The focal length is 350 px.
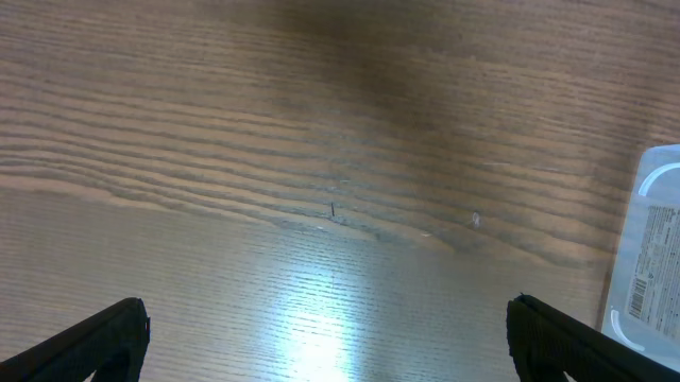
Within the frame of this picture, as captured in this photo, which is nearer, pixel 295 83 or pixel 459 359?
pixel 295 83

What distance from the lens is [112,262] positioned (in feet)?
0.886

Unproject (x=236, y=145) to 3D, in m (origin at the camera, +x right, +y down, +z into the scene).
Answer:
(-0.079, -0.034, 0.258)

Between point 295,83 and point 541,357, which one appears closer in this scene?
point 541,357

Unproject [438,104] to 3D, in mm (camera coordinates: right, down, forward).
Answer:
(70, -64, 252)

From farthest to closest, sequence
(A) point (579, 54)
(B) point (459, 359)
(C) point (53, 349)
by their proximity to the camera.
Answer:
(B) point (459, 359), (A) point (579, 54), (C) point (53, 349)

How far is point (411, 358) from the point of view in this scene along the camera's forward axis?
0.275 metres

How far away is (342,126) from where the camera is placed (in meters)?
0.255

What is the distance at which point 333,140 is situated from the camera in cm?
25.6

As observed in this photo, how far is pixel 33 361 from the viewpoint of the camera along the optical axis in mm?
61

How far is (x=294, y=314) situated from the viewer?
272mm

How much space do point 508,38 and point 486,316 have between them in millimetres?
210

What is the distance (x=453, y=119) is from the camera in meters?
0.253

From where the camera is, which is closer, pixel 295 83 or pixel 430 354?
pixel 295 83

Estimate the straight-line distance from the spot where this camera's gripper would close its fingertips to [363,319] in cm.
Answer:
19.0

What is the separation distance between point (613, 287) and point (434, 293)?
5.40 inches

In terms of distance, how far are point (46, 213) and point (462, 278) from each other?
329 mm

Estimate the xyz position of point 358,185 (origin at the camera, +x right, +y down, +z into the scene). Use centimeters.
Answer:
(1.2, -0.5, 26.0)

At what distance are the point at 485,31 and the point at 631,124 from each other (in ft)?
0.424

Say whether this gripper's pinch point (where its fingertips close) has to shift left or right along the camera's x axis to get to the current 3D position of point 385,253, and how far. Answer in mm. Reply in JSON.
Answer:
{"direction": "right", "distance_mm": 34}

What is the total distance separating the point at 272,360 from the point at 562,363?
25.4 centimetres

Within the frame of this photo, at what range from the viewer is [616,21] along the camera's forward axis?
244mm

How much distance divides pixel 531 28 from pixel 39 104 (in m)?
0.367

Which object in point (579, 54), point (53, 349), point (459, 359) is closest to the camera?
point (53, 349)

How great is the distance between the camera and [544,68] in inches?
9.77

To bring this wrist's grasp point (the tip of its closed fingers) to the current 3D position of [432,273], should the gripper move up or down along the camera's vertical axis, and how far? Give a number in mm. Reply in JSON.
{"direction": "down", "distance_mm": 29}

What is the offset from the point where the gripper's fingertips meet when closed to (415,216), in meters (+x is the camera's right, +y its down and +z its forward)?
(0.057, -0.015, 0.166)
